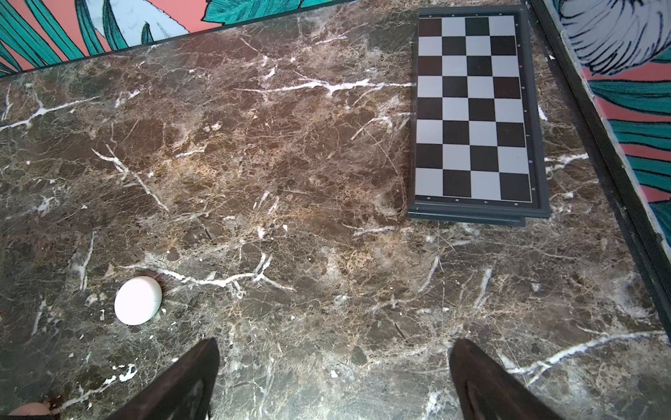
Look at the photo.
If you kept only the pixel columns with index below width / 2, would the chessboard at pixel (472, 109) still be visible? no
If the wrist turned the camera away from the chessboard at pixel (472, 109), would it be turning left or right? left
